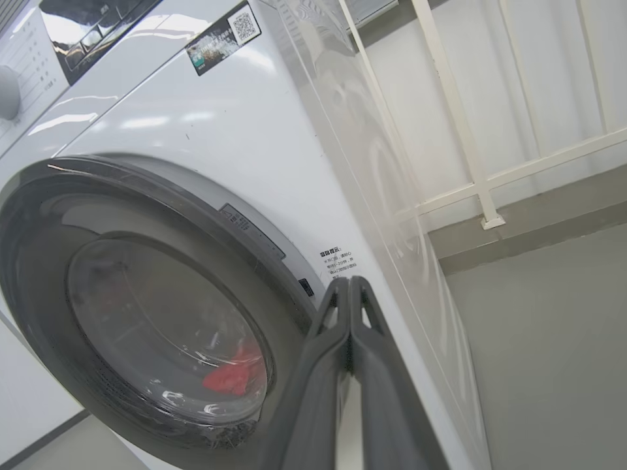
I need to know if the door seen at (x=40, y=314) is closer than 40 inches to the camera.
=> Yes.
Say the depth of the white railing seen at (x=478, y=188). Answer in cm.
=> 101.2 centimetres, roughly.
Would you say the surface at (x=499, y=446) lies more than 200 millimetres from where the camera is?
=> Yes.
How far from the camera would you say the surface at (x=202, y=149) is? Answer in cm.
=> The camera is 29.8 centimetres from the surface at (x=202, y=149).
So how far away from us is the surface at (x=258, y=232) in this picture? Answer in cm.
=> Looks like 30.9 centimetres.
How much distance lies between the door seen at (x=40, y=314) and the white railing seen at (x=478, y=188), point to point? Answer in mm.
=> Best guess: 1098 millimetres.
